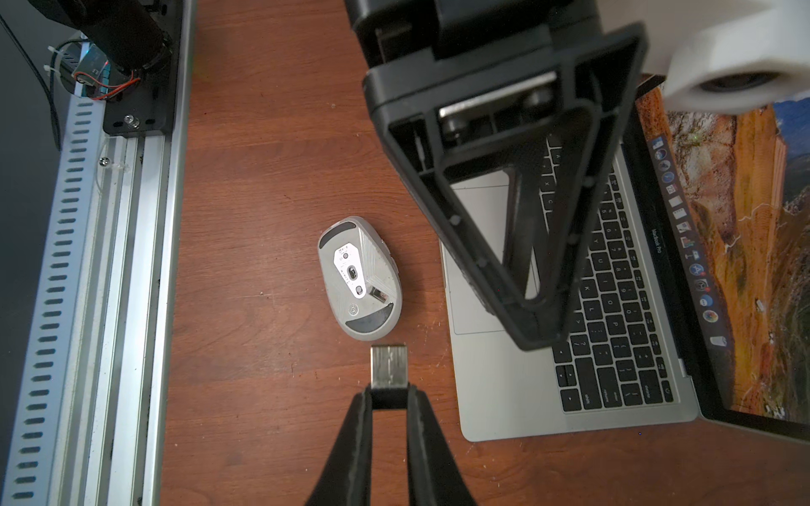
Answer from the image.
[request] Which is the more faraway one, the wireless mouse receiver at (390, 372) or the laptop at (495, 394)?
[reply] It would be the laptop.
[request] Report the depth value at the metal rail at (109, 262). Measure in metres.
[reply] It's roughly 0.288 m from the lens.
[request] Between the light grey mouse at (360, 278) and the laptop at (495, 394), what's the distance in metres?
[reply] Straight line: 0.159 m.
